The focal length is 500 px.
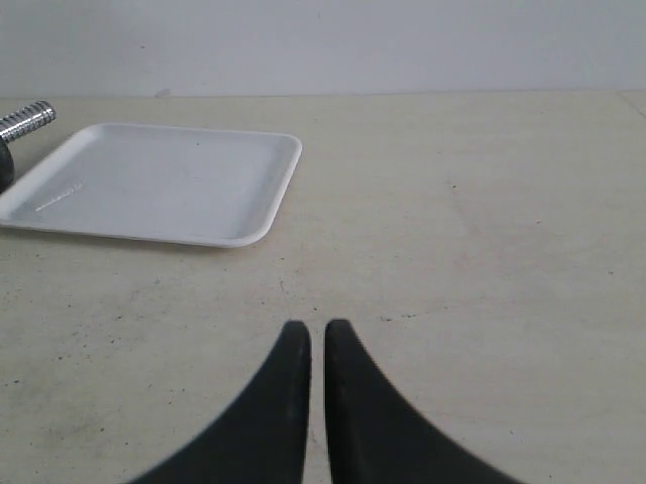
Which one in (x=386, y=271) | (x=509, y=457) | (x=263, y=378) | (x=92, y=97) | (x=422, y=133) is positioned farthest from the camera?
(x=92, y=97)

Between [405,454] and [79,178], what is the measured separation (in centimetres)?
51.3

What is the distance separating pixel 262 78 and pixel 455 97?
0.253 m

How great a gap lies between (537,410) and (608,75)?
520 mm

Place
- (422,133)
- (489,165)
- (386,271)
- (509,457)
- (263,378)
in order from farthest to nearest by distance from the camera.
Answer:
(422,133), (489,165), (386,271), (509,457), (263,378)

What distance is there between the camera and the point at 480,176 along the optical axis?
495 mm

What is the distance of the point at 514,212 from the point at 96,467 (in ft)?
1.210

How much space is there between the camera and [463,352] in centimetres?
32.3

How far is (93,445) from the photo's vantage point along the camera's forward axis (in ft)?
0.910

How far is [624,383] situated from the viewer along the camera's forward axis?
0.302m

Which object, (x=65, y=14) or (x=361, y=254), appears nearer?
(x=361, y=254)

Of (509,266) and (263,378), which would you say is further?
(509,266)

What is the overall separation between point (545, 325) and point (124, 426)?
0.273 metres

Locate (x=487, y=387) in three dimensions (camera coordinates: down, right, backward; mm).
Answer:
(101, 100, -301)

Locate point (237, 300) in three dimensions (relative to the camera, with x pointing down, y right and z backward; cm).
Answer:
(5.9, -6.1, -36.3)

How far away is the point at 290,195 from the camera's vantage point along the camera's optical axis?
1.562ft

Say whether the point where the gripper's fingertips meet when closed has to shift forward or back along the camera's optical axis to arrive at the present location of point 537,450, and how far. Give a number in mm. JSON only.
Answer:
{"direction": "forward", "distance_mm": 150}

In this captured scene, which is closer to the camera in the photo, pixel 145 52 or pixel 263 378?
pixel 263 378

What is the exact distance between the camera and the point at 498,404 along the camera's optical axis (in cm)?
29.2

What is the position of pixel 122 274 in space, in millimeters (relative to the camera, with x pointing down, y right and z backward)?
(42, -154, -389)

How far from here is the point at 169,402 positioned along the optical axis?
29.7 cm

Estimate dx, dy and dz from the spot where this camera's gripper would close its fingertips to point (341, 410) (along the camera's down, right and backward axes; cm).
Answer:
(-0.2, 0.4, 4.1)

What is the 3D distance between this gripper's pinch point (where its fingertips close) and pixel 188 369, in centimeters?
22.2

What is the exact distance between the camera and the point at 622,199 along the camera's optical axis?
458 mm

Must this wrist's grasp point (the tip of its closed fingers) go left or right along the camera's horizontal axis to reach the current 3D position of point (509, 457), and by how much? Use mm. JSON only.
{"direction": "right", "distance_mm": 100}

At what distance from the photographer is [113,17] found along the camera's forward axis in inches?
23.94

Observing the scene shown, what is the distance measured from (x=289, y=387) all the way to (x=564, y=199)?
44.2 cm
